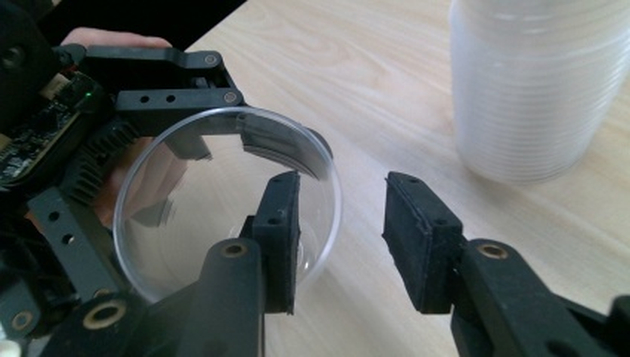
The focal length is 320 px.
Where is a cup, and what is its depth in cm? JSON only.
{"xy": [245, 148], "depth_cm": 13.3}
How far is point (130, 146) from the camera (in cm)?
13.8
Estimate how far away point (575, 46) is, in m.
0.113
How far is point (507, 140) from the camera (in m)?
0.161
